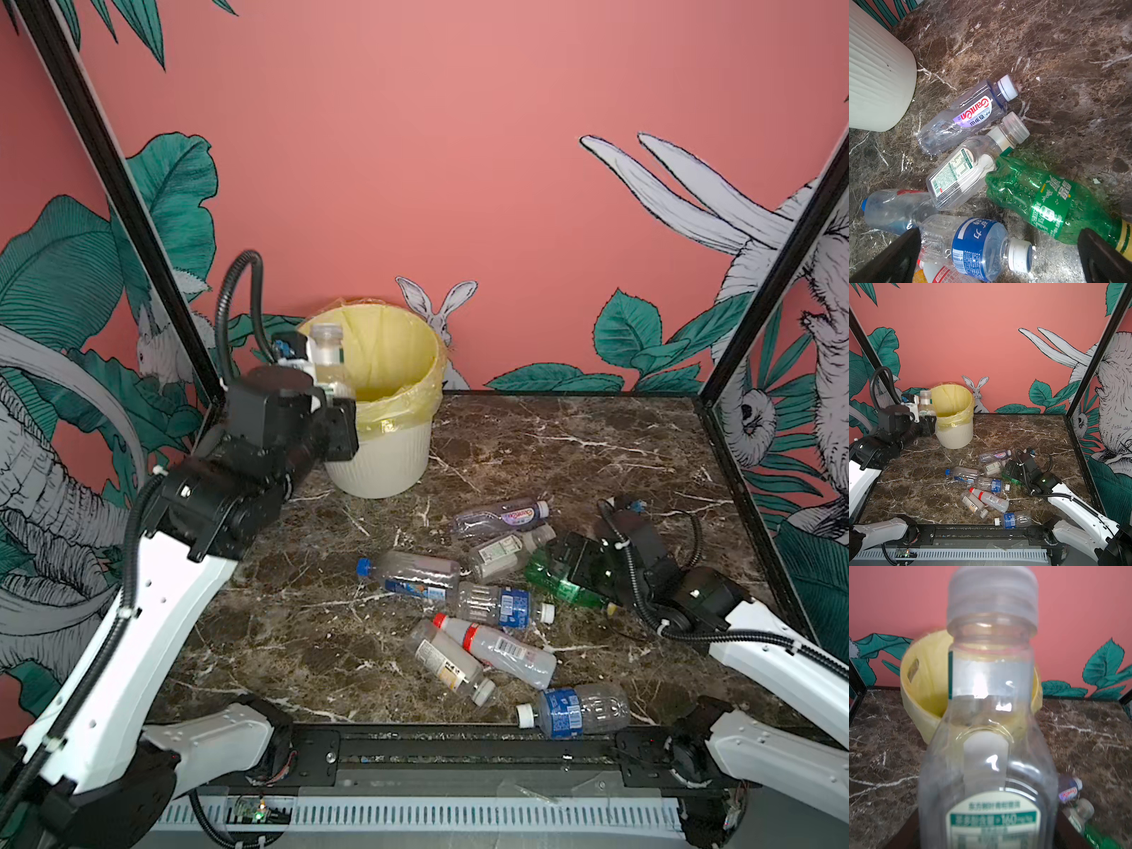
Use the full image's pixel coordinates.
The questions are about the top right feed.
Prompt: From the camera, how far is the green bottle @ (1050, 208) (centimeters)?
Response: 15.5 cm

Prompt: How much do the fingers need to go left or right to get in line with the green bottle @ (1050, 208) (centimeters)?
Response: right: 5.2 cm

